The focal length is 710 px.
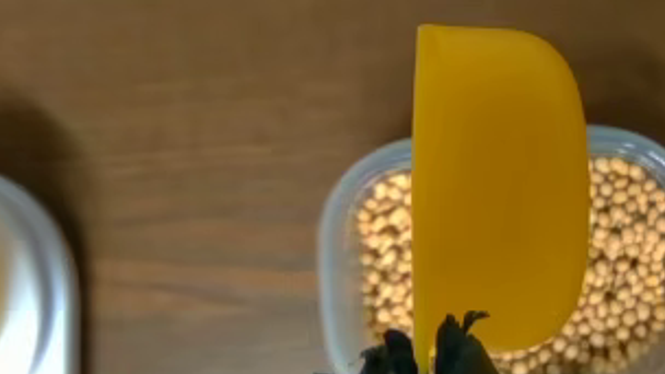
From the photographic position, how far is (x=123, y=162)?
40.6 cm

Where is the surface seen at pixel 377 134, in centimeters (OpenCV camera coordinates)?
(2.5, -2.8, 37.8)

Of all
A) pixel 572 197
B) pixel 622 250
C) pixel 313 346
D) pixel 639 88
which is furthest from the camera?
pixel 313 346

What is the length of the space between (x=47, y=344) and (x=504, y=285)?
0.328m

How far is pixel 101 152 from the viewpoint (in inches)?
16.11

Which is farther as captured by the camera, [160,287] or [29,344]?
[160,287]

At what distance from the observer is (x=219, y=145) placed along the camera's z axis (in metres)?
0.395

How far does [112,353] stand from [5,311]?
0.060m

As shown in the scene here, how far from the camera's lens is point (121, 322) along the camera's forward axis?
401mm

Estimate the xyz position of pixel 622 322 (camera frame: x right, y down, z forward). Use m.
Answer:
(0.127, 0.059, 0.303)

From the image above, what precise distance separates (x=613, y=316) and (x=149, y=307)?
9.45 inches

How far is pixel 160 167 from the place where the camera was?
0.402 metres

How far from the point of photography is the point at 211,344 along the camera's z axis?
391 mm

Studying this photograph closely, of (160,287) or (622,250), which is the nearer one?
(622,250)

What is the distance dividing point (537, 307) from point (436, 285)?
0.017 m

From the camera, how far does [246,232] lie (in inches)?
15.35

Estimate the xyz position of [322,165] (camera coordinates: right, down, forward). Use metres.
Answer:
(-0.004, -0.012, 0.383)

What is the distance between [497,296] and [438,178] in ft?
0.067

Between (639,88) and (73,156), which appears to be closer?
(639,88)

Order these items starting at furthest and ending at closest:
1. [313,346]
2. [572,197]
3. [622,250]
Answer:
[313,346] → [622,250] → [572,197]

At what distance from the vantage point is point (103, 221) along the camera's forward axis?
40.7 centimetres

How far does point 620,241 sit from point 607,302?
0.091ft

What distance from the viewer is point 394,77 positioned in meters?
0.377
